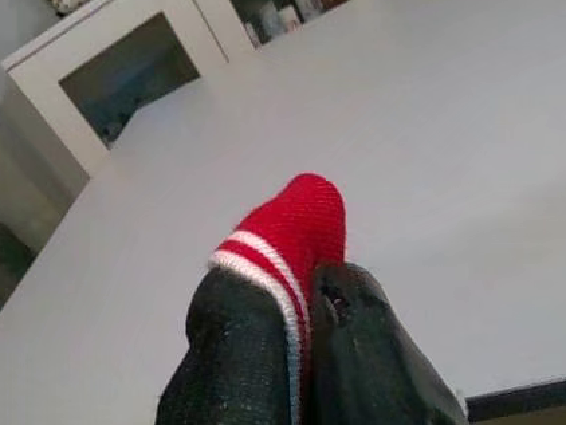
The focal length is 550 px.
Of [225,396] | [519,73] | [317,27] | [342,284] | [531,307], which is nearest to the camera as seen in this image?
[225,396]

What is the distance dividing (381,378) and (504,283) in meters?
0.230

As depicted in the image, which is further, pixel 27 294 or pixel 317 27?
pixel 317 27

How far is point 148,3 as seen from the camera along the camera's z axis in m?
1.086

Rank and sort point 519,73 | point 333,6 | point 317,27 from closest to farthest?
point 519,73 < point 317,27 < point 333,6

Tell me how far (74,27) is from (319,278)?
1107mm

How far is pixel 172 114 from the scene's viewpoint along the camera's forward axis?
846 millimetres

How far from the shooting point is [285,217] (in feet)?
0.288

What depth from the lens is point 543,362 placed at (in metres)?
0.226

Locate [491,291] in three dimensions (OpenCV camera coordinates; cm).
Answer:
(10.2, 3.9, 27.1)

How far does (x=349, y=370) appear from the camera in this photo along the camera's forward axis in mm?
65

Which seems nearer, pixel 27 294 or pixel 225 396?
pixel 225 396

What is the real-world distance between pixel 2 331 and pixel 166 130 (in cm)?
37.6

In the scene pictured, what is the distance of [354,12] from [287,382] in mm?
819

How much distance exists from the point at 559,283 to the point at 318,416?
226 mm

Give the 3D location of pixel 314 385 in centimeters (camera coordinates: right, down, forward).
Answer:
(0.4, 2.2, 6.9)

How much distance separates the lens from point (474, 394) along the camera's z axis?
228 millimetres

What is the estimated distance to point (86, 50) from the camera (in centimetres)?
106.4

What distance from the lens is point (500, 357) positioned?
9.35 inches

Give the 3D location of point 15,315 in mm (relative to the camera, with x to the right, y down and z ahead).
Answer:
(-283, 109, 546)

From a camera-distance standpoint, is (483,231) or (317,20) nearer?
(483,231)

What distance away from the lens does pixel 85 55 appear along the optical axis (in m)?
1.066

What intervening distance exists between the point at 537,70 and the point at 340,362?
424 millimetres
